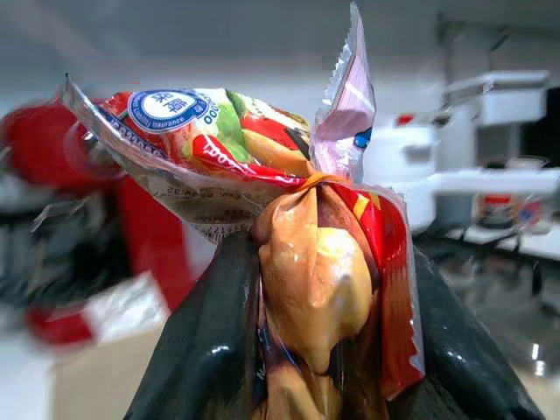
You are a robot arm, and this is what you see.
I'd like the distance from the camera to the point at <264, 365>. Roughly is fine.
3 inches
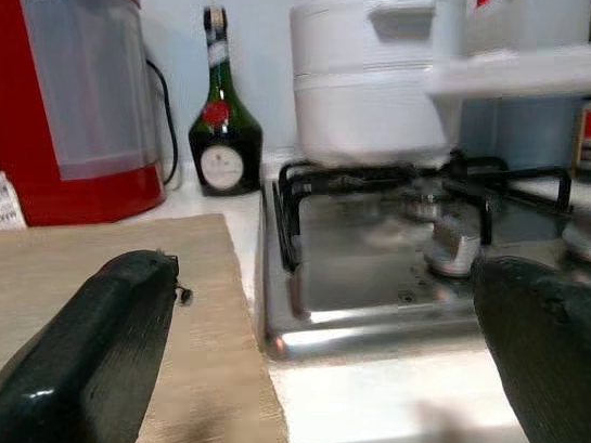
I'd like the distance from the camera to the dark bottle at <226, 116>. Roughly is fine.
21 inches
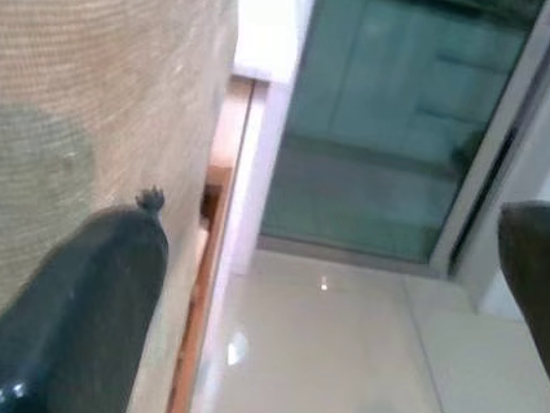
I'd like the distance from the camera to the point at <532, 258>. Roughly is fine.
3 inches
